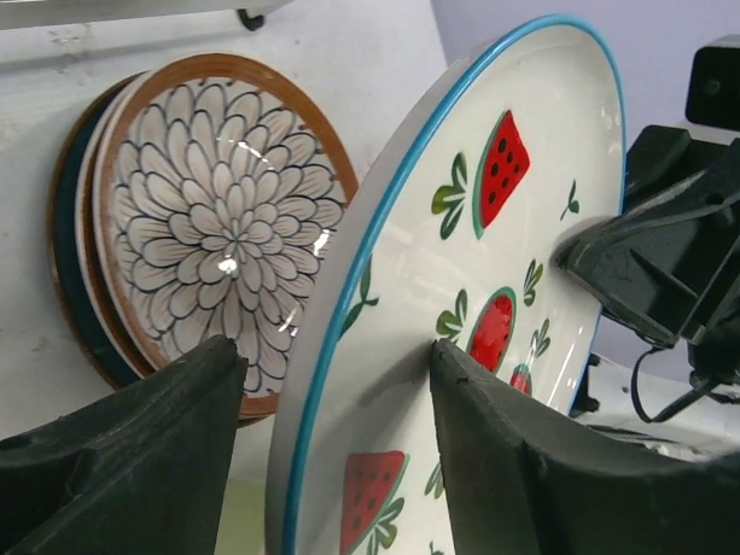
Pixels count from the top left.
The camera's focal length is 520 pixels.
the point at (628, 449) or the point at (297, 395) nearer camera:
point at (628, 449)
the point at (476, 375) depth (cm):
10.9
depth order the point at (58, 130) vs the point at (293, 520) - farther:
point at (58, 130)
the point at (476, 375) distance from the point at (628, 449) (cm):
3.9
